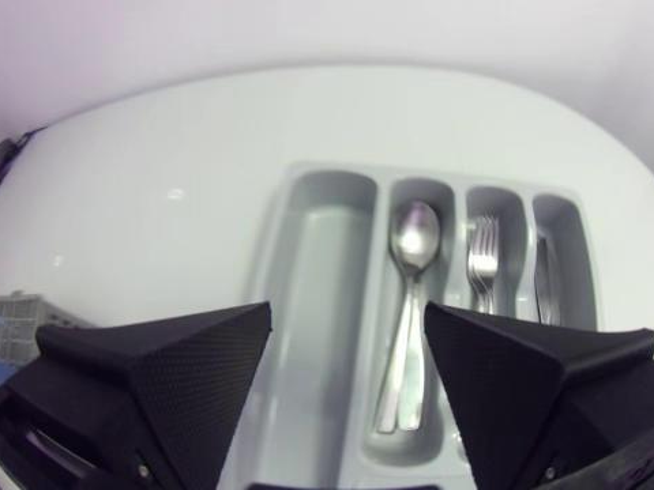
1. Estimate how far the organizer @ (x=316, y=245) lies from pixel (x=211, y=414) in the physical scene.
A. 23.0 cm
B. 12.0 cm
A. 23.0 cm
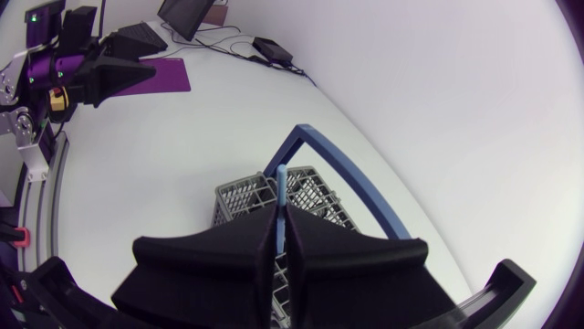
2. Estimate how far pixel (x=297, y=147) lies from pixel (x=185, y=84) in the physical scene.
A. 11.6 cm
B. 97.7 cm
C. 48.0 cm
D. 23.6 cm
C. 48.0 cm
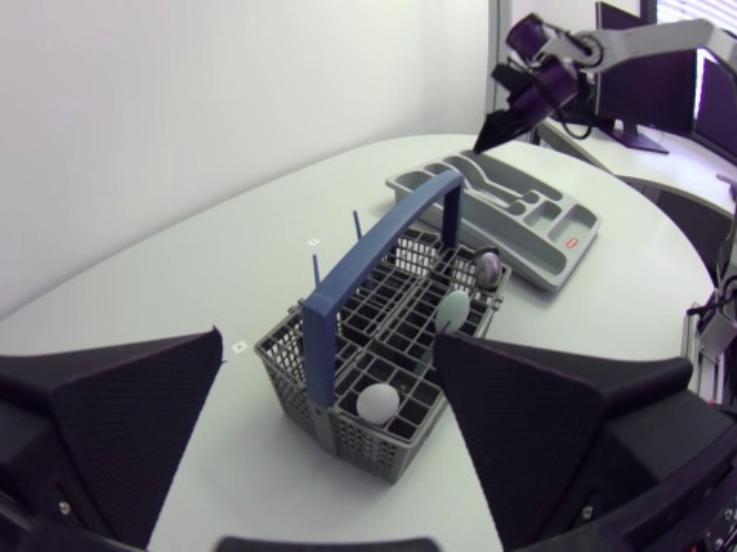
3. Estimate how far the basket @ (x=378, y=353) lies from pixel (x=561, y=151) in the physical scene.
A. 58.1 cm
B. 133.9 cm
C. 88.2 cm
B. 133.9 cm
